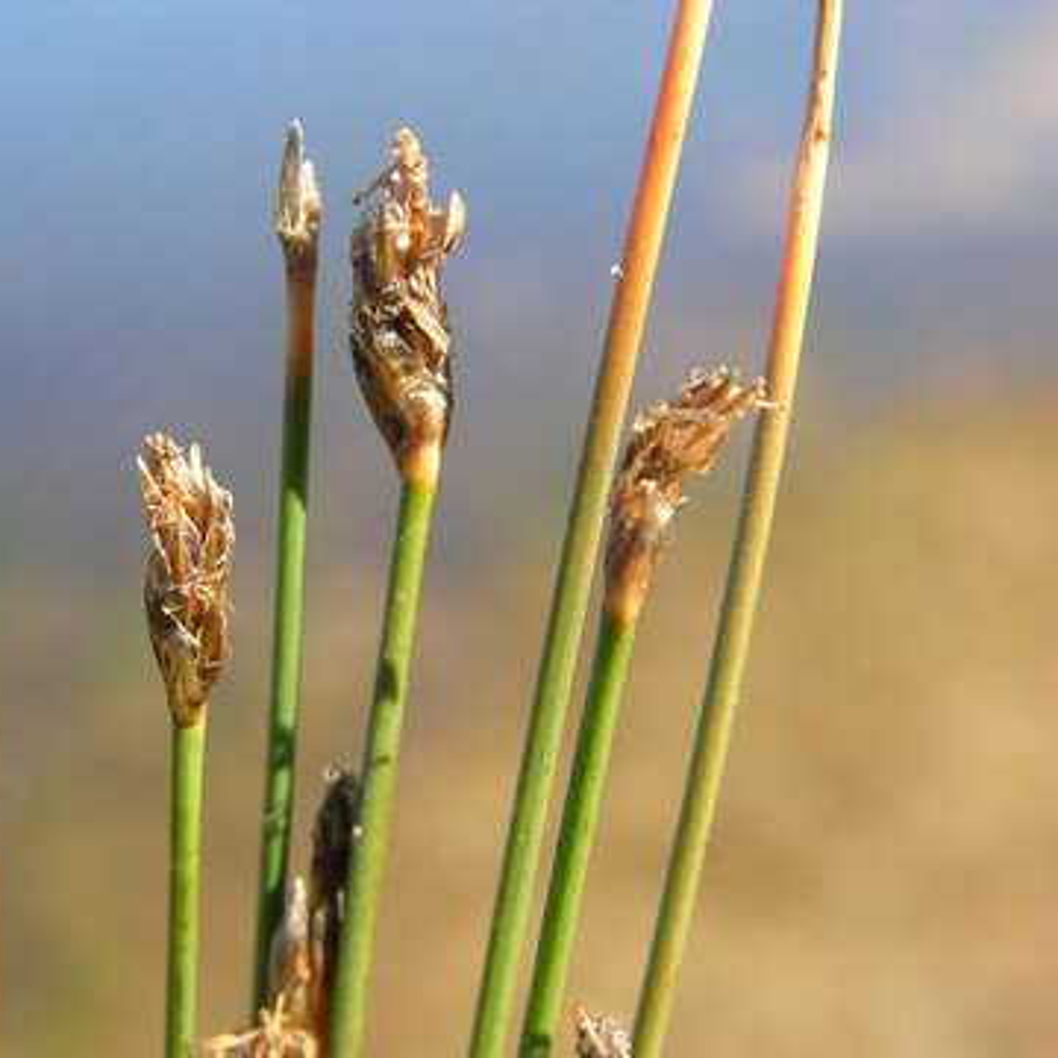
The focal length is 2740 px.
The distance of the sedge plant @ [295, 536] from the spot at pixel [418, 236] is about 0.013m.
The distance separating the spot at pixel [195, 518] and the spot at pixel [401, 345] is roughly 0.009m.
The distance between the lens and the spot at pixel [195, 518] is 0.095m.
